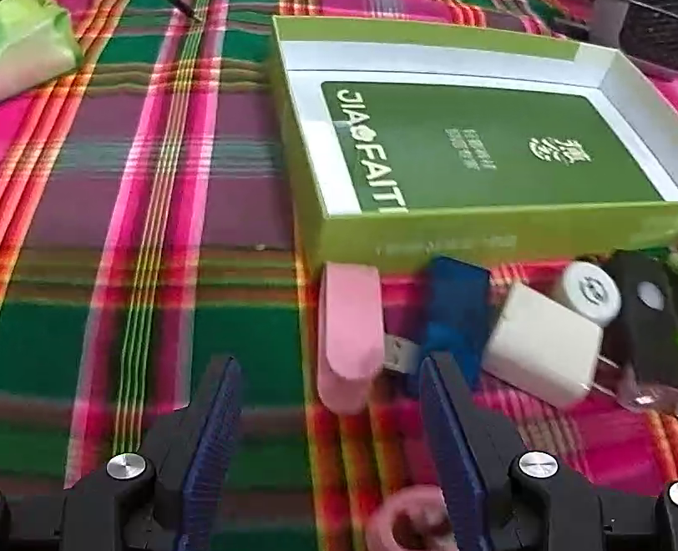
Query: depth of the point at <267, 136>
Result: around 234 mm
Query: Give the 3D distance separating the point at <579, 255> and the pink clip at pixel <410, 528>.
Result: around 142 mm
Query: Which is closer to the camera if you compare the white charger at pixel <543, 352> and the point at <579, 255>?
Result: the white charger at pixel <543, 352>
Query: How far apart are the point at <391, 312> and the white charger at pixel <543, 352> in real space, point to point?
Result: around 56 mm
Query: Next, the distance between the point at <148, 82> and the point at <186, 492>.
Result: around 238 mm
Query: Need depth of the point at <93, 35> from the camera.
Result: around 275 mm
